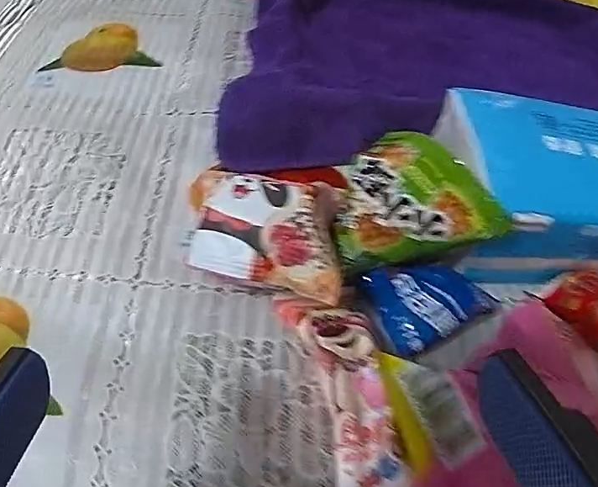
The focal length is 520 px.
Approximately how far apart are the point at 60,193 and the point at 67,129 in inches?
2.00

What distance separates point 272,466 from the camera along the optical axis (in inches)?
6.95

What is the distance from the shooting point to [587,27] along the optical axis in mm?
414

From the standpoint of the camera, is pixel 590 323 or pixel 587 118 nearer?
pixel 590 323

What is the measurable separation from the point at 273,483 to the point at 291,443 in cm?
1.7

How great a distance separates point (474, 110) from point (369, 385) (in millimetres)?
139

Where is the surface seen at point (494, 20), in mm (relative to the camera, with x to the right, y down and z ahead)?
(180, -197, 413)

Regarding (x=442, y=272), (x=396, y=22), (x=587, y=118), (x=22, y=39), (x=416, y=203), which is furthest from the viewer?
(x=396, y=22)

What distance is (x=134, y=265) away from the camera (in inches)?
8.92

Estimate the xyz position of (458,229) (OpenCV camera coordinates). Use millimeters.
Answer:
(63, -5, 198)

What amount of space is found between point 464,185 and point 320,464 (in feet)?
0.393

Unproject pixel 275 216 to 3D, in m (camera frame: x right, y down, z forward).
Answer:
(-0.009, -0.010, 0.187)

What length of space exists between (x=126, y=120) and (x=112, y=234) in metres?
0.086

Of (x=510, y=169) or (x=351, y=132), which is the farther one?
(x=351, y=132)

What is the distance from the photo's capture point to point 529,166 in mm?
212

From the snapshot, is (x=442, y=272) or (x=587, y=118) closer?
(x=442, y=272)

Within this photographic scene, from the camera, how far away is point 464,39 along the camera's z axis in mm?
386

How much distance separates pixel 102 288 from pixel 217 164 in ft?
0.304

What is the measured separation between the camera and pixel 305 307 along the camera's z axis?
21.3 cm

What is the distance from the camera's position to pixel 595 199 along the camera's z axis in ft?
0.682

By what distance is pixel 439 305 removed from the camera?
0.685 feet

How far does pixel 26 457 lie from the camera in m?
0.164

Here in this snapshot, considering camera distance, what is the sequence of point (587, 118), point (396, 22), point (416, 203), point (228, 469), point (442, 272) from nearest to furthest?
point (228, 469)
point (416, 203)
point (442, 272)
point (587, 118)
point (396, 22)
